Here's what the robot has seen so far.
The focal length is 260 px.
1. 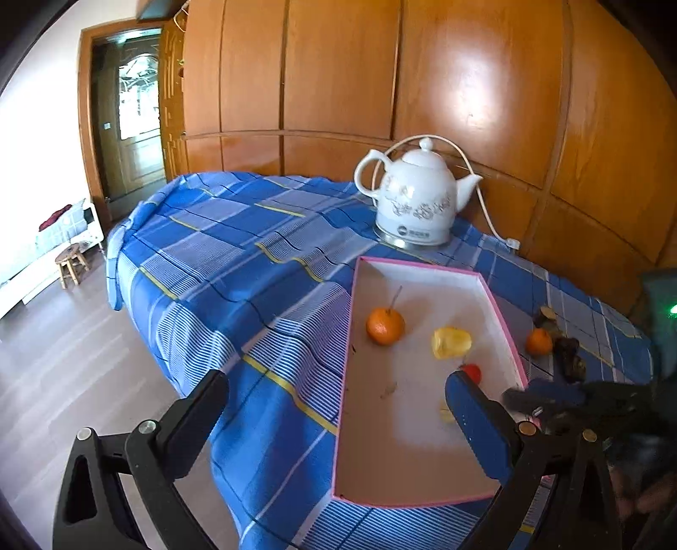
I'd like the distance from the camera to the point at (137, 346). 0.914 m
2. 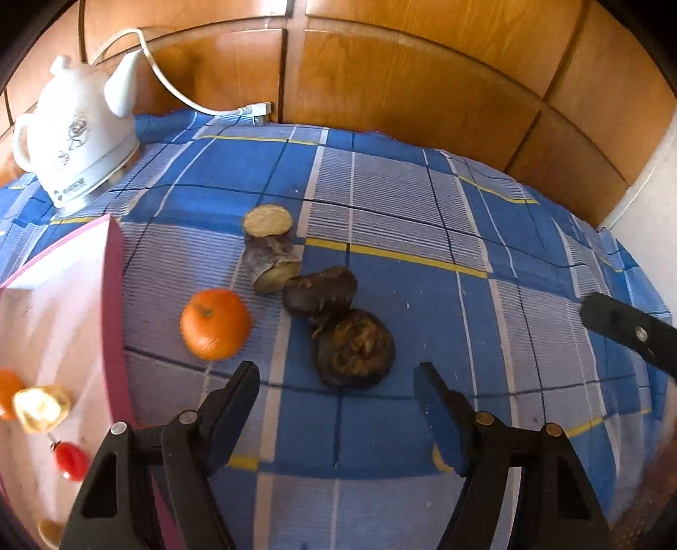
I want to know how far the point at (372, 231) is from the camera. 0.213 m
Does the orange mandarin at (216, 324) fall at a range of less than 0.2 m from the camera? yes
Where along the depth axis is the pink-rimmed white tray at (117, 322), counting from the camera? 0.124 m
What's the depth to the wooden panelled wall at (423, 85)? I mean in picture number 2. 0.258 m
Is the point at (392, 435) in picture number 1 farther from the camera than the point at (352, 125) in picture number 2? no
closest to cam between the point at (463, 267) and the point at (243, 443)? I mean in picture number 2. the point at (243, 443)
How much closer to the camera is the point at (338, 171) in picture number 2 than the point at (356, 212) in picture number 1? 0.292 m
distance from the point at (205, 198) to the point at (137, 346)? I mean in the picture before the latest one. 0.783 m
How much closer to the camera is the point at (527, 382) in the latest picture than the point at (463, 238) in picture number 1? 0.349 m
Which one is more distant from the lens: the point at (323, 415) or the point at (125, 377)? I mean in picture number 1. the point at (125, 377)
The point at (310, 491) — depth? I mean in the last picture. 0.110 m
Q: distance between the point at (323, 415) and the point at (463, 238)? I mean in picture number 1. 0.475 m
